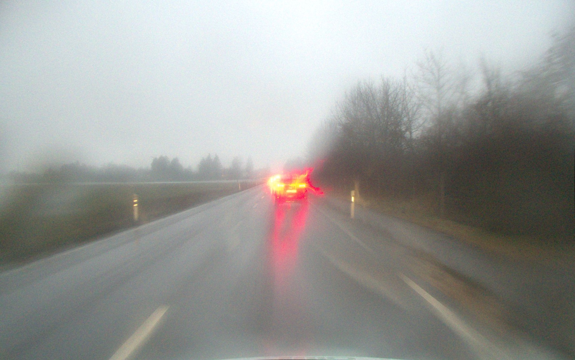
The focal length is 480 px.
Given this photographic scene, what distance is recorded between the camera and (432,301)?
6.43 m

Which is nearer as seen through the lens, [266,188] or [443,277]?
[443,277]

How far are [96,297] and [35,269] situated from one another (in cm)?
370

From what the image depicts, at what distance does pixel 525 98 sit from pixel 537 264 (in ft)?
25.6

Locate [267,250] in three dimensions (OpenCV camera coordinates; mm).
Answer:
(-532, 1510, 10510)

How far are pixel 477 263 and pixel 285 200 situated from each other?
15.0m

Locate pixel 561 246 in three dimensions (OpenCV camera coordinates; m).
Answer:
(7.00, 1.72, 12.58)

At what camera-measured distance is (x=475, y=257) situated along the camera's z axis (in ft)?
34.2

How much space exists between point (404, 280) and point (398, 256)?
9.35 feet

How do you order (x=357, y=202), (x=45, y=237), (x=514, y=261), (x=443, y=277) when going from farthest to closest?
(x=357, y=202) → (x=45, y=237) → (x=514, y=261) → (x=443, y=277)

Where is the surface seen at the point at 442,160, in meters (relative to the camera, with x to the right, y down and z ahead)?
(7.04, -0.72, 22.60)

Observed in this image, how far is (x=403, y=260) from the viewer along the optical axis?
961 centimetres

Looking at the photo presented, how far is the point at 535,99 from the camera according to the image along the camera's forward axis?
15.2 m

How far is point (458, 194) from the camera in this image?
21542 millimetres

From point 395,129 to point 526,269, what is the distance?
34548 mm

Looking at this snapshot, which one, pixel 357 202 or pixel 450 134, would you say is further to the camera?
pixel 450 134

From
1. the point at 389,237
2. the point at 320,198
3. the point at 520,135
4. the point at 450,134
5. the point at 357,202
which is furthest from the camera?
the point at 320,198

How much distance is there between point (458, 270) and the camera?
8.88 meters

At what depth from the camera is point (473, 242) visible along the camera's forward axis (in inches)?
533

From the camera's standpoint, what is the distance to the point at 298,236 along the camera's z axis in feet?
80.0

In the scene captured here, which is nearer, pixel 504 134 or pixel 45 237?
pixel 45 237

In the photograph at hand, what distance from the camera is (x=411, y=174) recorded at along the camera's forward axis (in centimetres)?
3542

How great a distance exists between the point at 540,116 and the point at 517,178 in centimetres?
223
